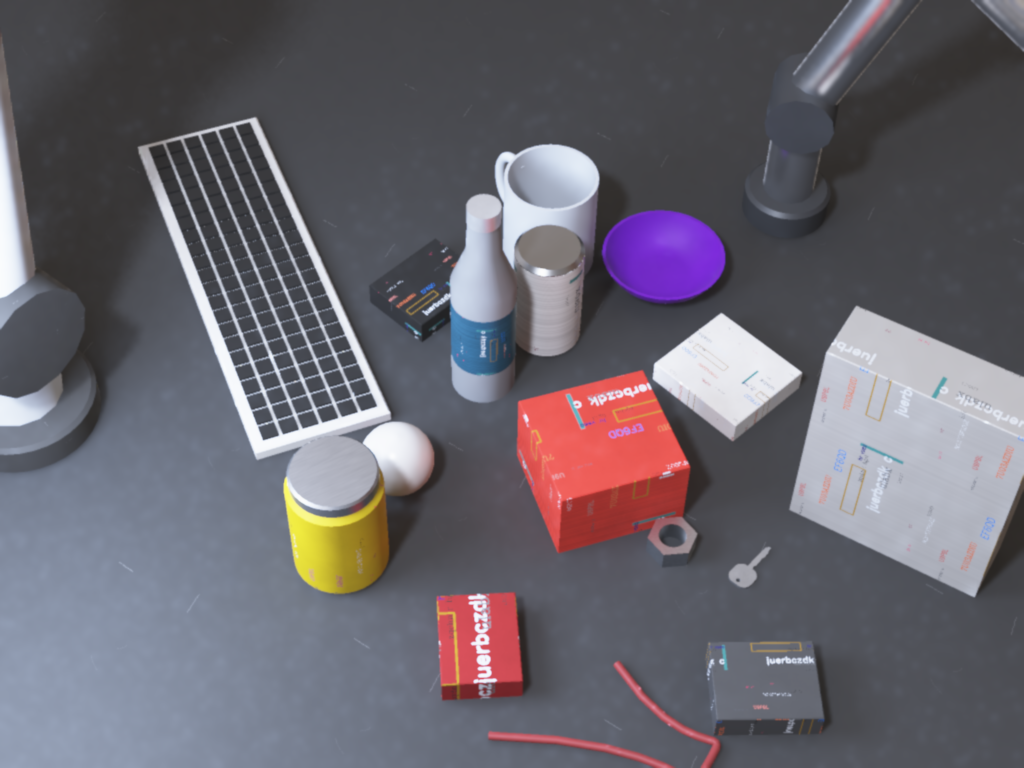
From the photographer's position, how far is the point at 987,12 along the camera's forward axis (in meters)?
1.559

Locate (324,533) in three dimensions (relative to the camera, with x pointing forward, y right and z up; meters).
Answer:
(1.462, -0.155, -0.123)

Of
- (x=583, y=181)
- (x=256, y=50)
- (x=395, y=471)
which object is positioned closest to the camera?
(x=395, y=471)

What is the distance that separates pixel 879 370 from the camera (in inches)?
55.89

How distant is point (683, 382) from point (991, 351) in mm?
314

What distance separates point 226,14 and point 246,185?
30.0cm

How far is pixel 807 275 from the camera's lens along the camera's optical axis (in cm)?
178.6

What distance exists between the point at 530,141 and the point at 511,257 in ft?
0.645

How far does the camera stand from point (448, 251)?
5.785 feet

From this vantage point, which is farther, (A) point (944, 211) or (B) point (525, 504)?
(A) point (944, 211)

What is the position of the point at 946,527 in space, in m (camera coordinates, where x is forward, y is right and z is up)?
(1.501, 0.368, -0.122)

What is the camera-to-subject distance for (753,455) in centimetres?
164.1

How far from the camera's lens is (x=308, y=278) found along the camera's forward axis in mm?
1750

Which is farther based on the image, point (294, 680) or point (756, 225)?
point (756, 225)

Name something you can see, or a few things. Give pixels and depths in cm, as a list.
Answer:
- jar [337,514]: 144.7 cm

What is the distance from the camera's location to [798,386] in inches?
66.49

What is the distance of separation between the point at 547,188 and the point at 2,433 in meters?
0.581

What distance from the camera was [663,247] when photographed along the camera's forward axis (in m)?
1.799
